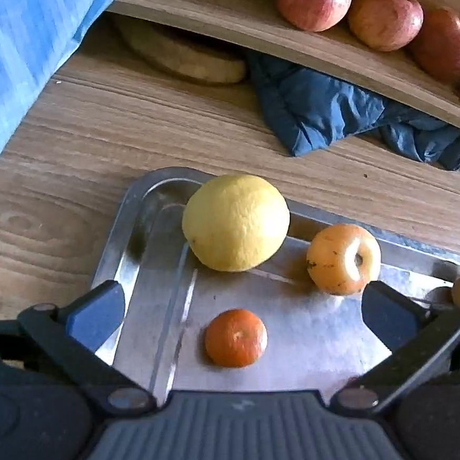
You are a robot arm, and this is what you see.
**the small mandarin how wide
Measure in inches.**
about 1.3 inches

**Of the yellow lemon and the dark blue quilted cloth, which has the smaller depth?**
the yellow lemon

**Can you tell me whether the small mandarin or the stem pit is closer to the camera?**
the small mandarin

